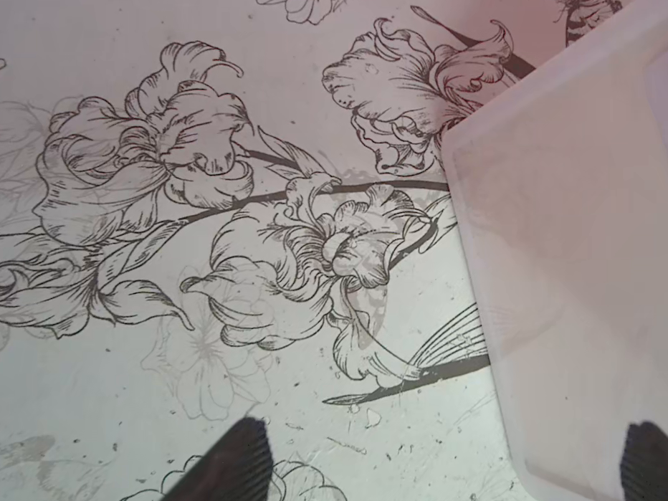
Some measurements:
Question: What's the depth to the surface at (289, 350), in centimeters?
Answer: I'd estimate 24.4 cm.

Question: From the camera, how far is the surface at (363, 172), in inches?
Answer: The surface at (363, 172) sits about 9.8 in away.

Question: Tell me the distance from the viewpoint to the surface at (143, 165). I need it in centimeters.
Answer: Around 25.0 cm.

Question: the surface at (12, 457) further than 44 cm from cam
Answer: No.

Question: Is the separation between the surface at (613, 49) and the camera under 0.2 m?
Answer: Yes.

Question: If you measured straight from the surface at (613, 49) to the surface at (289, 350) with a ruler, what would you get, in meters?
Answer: Best guess: 0.184 m.

